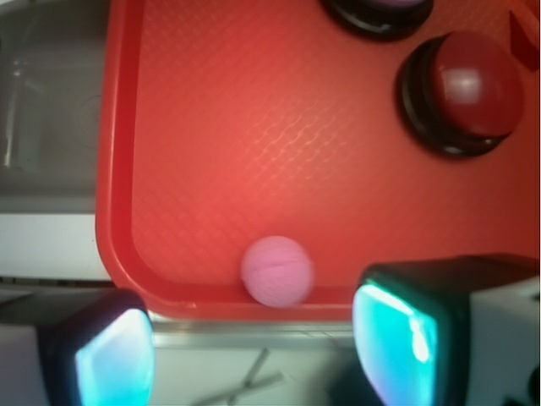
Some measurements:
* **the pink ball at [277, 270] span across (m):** 0.043
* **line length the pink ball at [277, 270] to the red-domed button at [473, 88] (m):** 0.171
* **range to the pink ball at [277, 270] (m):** 0.155
